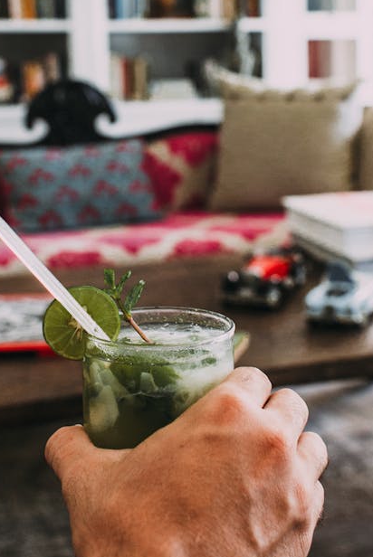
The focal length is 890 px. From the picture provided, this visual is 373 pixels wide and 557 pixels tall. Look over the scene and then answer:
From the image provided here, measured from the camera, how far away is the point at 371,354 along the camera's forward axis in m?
1.32

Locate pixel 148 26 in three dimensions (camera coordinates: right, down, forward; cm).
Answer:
(-18, -121, 420)

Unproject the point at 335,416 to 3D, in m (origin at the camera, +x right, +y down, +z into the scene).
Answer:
(0.38, 0.35, 2.31)

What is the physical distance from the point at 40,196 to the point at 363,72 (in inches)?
95.6

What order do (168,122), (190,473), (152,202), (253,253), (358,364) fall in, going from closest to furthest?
(190,473), (358,364), (253,253), (152,202), (168,122)

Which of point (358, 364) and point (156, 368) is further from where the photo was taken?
point (358, 364)

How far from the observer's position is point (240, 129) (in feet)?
9.90

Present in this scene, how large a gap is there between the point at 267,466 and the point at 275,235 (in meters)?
2.33

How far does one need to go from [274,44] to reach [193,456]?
14.0 feet

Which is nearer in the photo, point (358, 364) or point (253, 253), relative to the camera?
point (358, 364)

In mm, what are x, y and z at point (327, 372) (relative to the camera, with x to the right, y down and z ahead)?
(202, 135, 1298)

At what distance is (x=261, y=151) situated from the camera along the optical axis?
2993mm

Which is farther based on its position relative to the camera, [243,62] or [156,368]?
[243,62]

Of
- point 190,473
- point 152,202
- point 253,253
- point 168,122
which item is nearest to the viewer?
point 190,473

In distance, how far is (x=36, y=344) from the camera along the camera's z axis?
52.3 inches

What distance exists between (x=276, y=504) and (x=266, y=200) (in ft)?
8.71

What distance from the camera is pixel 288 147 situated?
2973 mm

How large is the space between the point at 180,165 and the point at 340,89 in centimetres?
62

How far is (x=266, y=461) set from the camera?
410 mm

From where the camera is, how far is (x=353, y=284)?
4.86ft

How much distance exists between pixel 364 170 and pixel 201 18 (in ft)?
5.76

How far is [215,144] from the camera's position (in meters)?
3.20

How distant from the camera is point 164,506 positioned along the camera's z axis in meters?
0.40
